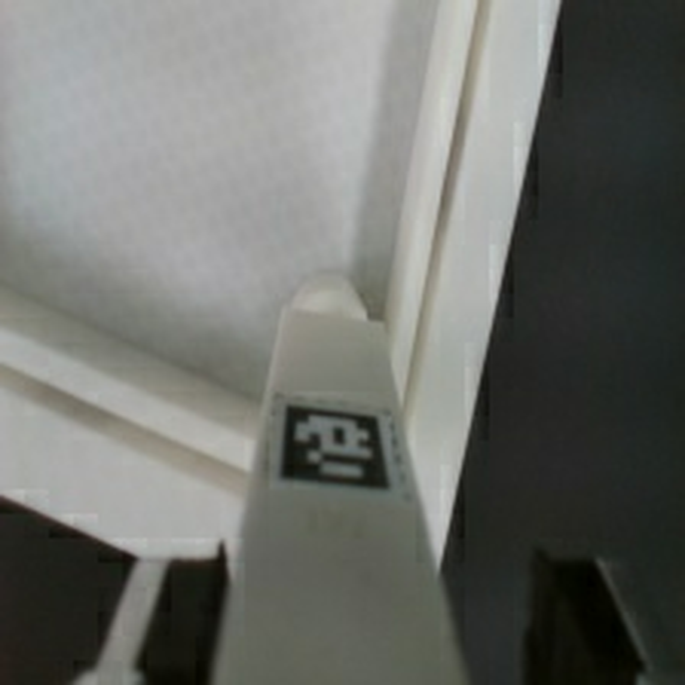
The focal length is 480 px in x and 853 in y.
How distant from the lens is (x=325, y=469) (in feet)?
0.29

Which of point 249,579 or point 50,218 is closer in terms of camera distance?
point 249,579

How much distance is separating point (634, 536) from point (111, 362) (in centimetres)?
21.1

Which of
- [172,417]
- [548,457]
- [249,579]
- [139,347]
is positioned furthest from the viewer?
[548,457]

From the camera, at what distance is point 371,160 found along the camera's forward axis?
0.585 ft

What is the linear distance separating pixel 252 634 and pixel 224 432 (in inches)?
3.76

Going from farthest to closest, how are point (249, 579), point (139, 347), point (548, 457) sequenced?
point (548, 457), point (139, 347), point (249, 579)

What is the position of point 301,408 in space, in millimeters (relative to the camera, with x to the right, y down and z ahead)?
(-10, 9, 105)

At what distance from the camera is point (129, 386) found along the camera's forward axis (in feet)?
0.50

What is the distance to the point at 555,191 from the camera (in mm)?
188

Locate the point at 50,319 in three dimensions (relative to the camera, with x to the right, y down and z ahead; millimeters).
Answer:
(-101, -3, 165)

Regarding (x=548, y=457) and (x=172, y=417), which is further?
(x=548, y=457)

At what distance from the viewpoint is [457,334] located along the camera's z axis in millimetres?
160

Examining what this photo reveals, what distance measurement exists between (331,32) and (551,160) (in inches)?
3.49

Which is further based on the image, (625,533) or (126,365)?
(625,533)

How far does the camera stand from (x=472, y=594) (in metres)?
0.20

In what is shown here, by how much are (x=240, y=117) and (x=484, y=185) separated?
0.09 metres

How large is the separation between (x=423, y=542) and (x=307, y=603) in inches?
0.69

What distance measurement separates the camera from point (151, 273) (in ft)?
0.58

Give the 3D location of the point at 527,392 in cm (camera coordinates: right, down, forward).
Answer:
(7.3, 1.3, 19.6)

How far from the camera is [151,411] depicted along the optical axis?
0.15 meters

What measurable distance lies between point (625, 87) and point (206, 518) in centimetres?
17.9

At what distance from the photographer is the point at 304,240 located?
0.18 meters
